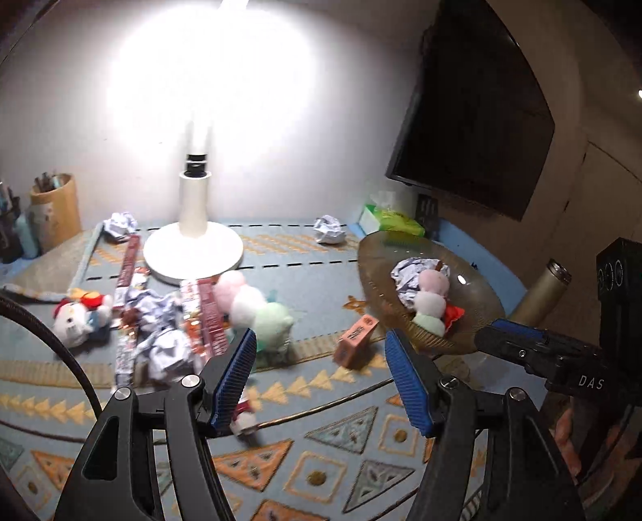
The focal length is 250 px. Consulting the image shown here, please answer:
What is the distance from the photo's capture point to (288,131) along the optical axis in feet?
1.322

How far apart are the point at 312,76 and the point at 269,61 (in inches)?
3.25

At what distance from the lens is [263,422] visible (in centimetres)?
18.9

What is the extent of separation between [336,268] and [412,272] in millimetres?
129

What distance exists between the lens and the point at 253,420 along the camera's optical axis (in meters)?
0.165

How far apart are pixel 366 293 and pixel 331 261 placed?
0.461 ft

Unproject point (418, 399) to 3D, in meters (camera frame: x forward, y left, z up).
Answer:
(0.069, -0.033, -0.046)

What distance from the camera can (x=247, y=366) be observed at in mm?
97

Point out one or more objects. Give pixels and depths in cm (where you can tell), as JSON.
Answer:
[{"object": "white cat plush", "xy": [77, 317]}, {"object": "patterned mat", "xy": [321, 403], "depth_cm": 22.2}, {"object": "small orange box", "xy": [357, 340], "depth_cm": 25.2}, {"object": "glass plate", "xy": [382, 257]}]

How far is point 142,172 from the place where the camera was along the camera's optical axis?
320 mm

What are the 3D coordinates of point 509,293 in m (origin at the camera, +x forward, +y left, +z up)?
(0.479, -0.459, -0.077)

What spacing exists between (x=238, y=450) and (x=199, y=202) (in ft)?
1.057

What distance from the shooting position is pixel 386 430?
20.9 centimetres

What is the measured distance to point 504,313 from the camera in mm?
316

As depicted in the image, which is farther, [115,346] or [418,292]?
[418,292]

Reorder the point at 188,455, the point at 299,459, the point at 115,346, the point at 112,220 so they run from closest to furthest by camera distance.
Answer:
1. the point at 188,455
2. the point at 299,459
3. the point at 115,346
4. the point at 112,220

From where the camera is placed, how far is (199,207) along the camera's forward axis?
339 millimetres
